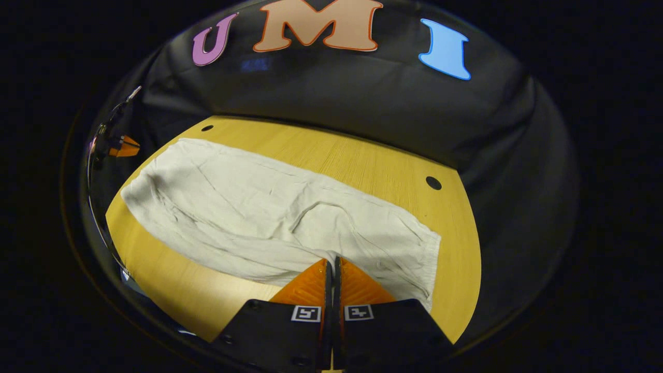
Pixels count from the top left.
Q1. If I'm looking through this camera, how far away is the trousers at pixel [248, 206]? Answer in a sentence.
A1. Measured from the camera, the trousers at pixel [248, 206] is 287 millimeters away.

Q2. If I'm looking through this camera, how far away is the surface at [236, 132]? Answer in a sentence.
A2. Measured from the camera, the surface at [236, 132] is 493 millimeters away.

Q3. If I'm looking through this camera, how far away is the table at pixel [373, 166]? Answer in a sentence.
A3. Measured from the camera, the table at pixel [373, 166] is 439 millimeters away.

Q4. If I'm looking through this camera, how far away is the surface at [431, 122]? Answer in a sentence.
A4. Measured from the camera, the surface at [431, 122] is 389 millimeters away.

